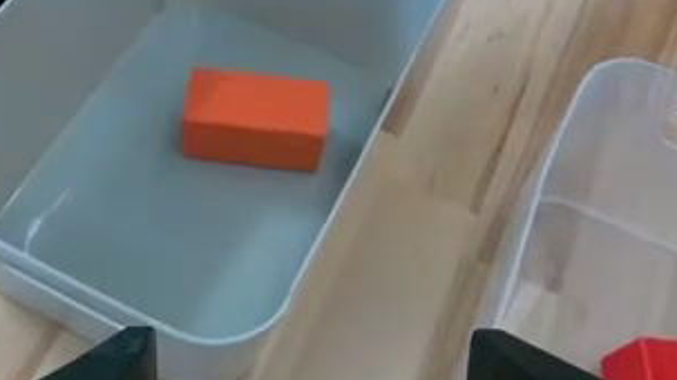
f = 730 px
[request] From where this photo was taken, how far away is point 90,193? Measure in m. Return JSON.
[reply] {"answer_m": 0.304}
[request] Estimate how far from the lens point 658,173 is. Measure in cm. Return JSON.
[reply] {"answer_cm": 32.8}
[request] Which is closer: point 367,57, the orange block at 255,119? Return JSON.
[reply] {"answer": "orange block at 255,119"}
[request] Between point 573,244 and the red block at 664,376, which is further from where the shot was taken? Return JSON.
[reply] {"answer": "point 573,244"}
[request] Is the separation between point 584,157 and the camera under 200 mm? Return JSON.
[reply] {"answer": false}
